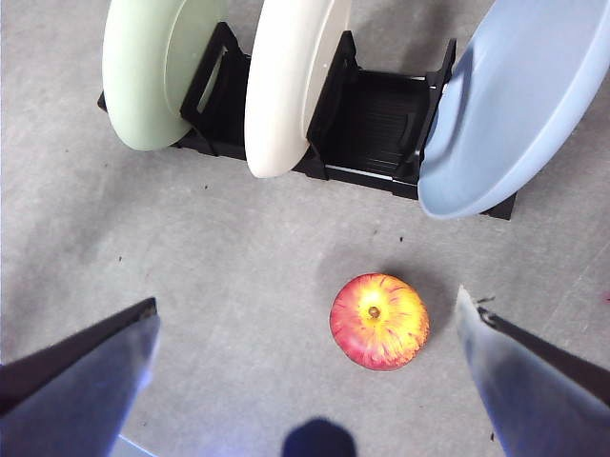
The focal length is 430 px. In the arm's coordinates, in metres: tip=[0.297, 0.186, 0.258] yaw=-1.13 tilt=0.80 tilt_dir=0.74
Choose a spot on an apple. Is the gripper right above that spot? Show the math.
Apple: pixel (379, 321)
Spot straight below the gripper: (397, 368)
Error right in the image ≈ -0.005 m
Error up in the image ≈ 0.028 m
Image right, in the arm's axes = (cos(yaw), sin(yaw)) = (cos(-1.13), sin(-1.13)) = (0.427, -0.904)
Image up, in the arm's axes = (-sin(yaw), cos(yaw)) = (0.904, 0.427)
Move = error right * image right + error up * image up = -0.005 * (0.427, -0.904) + 0.028 * (0.904, 0.427) = (0.023, 0.016) m
Goal = tip + move = (0.297, 0.186) + (0.023, 0.016) = (0.320, 0.202) m
Distance to move = sqrt(0.023^2 + 0.016^2) = 0.028 m
Lined up (within 0.02 m)? 0.028 >= 0.02, so no
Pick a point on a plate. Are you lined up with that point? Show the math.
Plate: pixel (155, 38)
Spot straight below the gripper: (397, 368)
Error right in the image ≈ -0.152 m
Error up in the image ≈ 0.235 m
Image right, in the arm's axes = (cos(yaw), sin(yaw)) = (cos(-1.13), sin(-1.13)) = (0.427, -0.904)
Image up, in the arm's axes = (-sin(yaw), cos(yaw)) = (0.904, 0.427)
Move = error right * image right + error up * image up = -0.152 * (0.427, -0.904) + 0.235 * (0.904, 0.427) = (0.148, 0.238) m
Goal = tip + move = (0.297, 0.186) + (0.148, 0.238) = (0.445, 0.424) m
Distance to move = sqrt(0.148^2 + 0.238^2) = 0.280 m
Lined up (within 0.02 m)? 0.280 >= 0.02, so no
